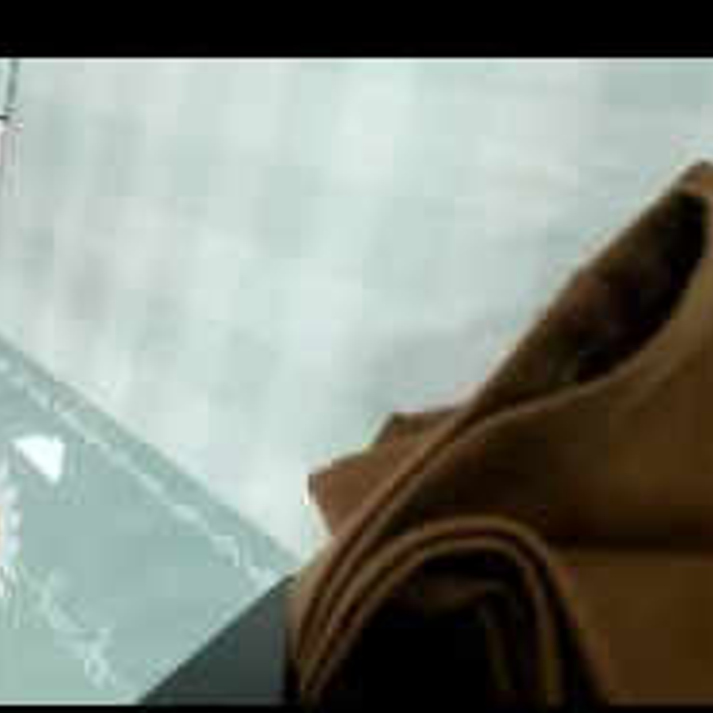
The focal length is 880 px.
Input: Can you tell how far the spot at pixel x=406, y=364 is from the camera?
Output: 337 millimetres
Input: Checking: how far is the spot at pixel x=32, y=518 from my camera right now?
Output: 573 millimetres
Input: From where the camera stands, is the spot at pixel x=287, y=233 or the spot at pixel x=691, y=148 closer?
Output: the spot at pixel x=691, y=148
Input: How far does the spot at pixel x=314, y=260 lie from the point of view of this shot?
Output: 382 millimetres
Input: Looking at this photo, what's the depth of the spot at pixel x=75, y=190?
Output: 545 millimetres
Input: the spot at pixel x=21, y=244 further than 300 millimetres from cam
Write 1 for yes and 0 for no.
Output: 1
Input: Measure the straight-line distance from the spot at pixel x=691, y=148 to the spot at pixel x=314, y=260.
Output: 165 millimetres
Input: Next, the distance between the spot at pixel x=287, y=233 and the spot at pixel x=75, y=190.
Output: 213 millimetres
